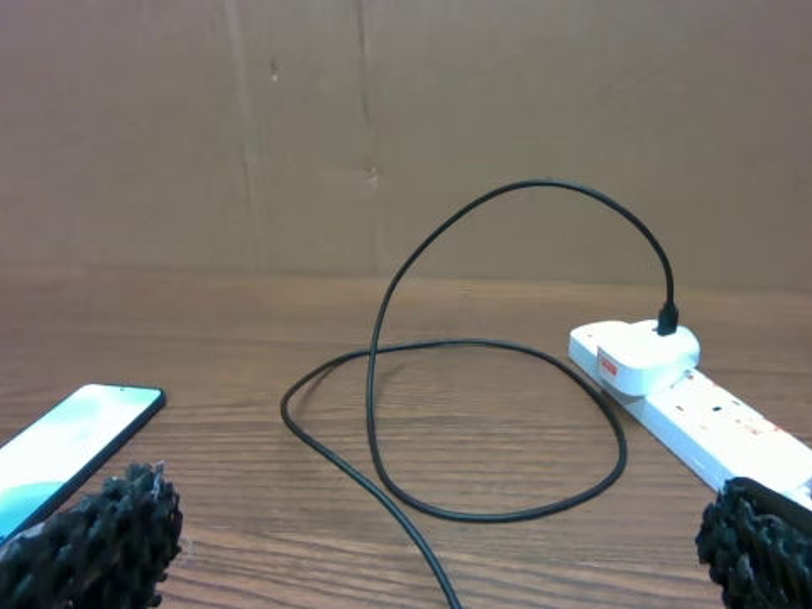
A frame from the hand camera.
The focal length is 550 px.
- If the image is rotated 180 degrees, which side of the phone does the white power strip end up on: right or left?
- left
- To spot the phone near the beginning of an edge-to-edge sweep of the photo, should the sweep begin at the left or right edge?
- left
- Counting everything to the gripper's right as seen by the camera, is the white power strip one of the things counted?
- yes
